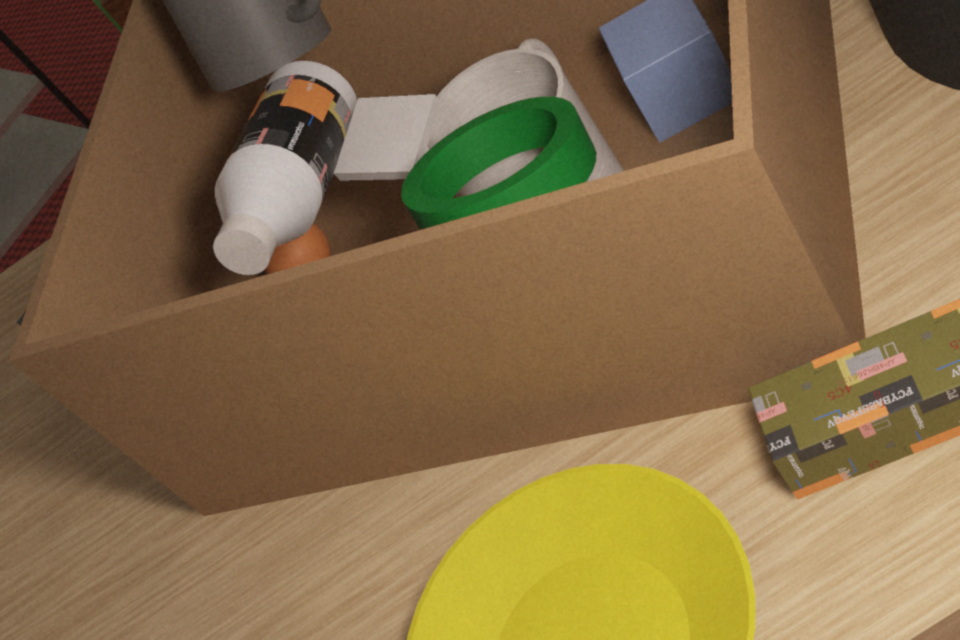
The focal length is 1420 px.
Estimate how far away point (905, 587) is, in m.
0.62
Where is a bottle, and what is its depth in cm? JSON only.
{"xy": [281, 164], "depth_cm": 75.4}
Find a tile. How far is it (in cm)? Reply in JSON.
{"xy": [386, 137], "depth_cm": 80.1}
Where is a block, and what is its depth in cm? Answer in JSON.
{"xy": [669, 64], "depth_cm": 80.9}
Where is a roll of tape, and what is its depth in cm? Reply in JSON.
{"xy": [494, 147], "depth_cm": 74.9}
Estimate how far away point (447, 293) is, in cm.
66.2
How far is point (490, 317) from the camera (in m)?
0.67
